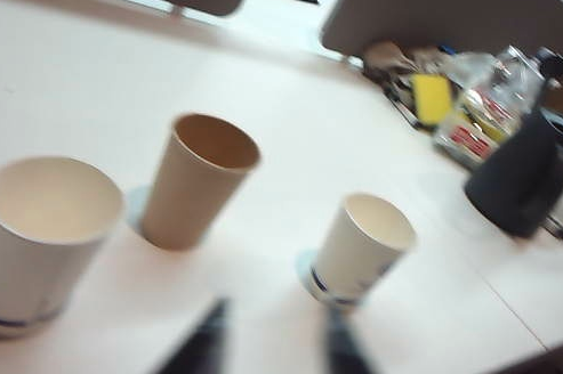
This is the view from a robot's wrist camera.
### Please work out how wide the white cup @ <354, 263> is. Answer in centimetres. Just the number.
5.7

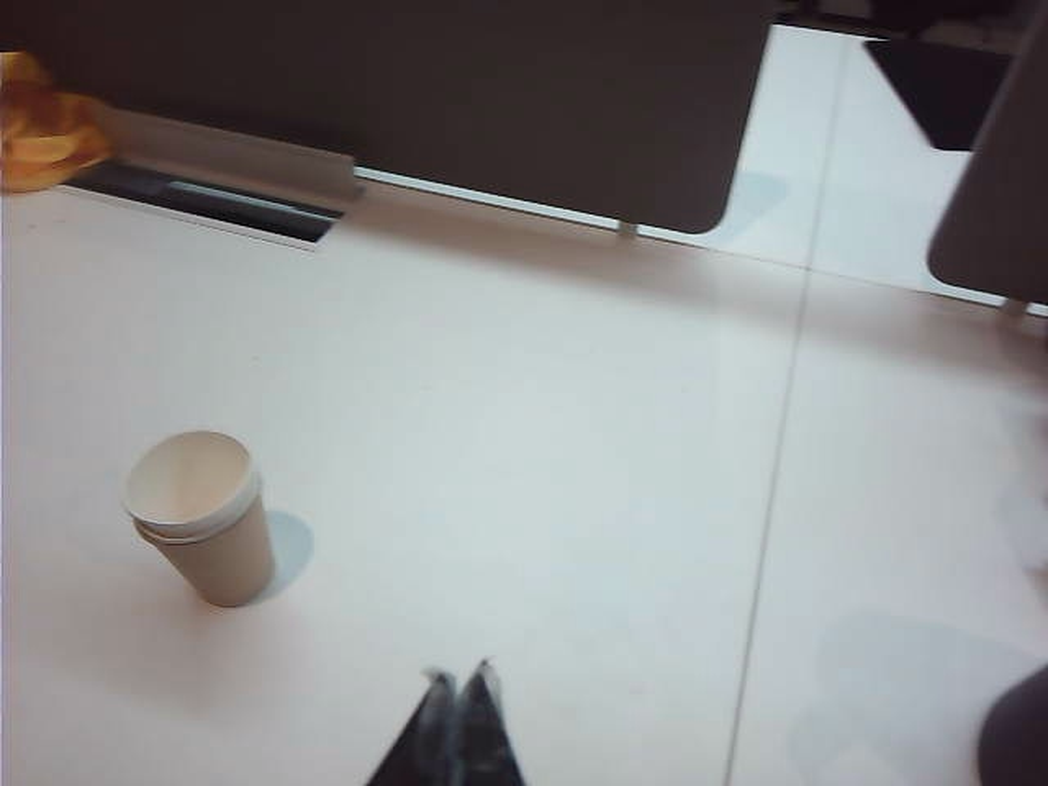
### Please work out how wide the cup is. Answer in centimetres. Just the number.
7.4

